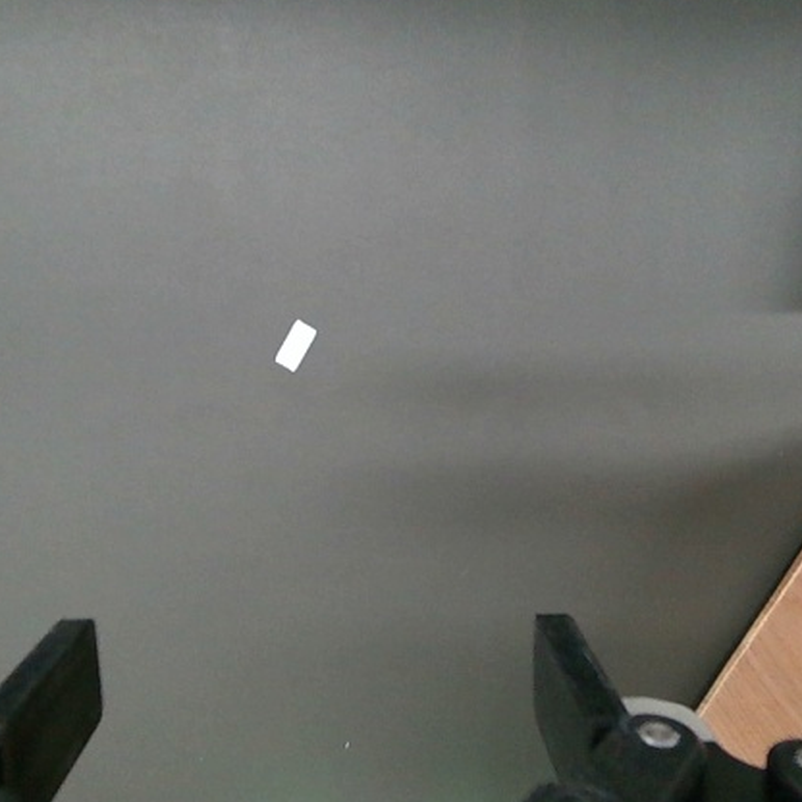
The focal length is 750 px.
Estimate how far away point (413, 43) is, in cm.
50.6
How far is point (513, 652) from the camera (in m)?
0.644
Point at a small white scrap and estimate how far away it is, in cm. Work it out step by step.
Position in the image: (297, 346)
Edges: (283, 367), (307, 324)
Apparent size = √((307 − 283)² + (367 − 324)²) = 49 px
Physical size ≈ 3.8 cm
Depth = focal length × physical size / apparent size = 750 × 3.8 / 49 = 58.2 cm
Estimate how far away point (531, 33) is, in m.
0.503
